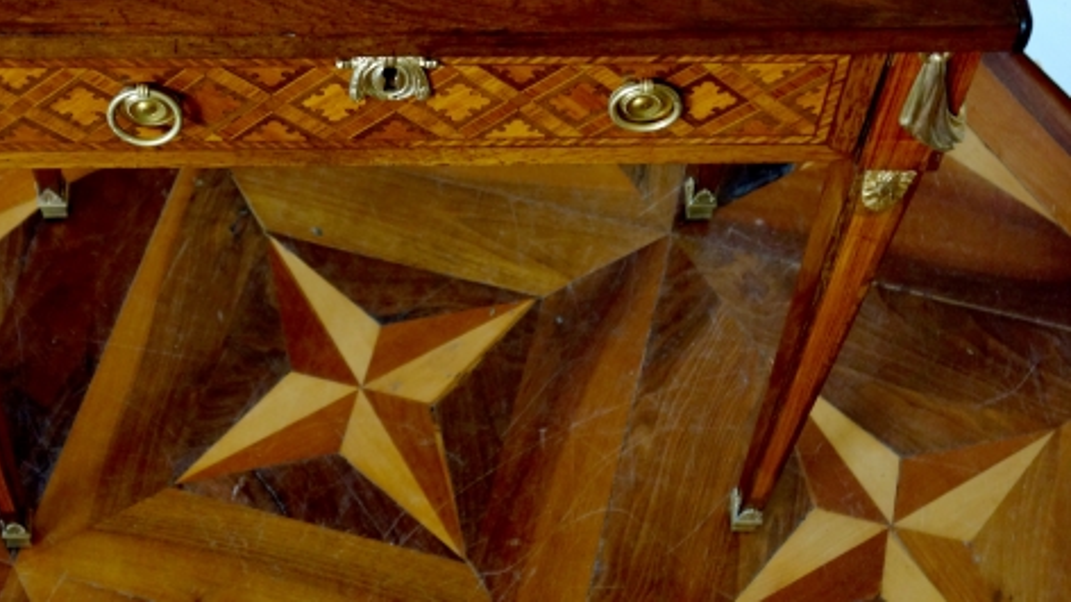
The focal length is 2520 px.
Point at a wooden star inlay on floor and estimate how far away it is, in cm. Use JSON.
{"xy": [361, 396], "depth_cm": 169.7}
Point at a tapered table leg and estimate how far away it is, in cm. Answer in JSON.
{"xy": [836, 282], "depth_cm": 141.1}
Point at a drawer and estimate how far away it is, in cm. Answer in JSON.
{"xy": [389, 130], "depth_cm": 133.3}
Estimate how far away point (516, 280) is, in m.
1.76
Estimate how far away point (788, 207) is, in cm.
180.8
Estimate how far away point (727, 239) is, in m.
1.79
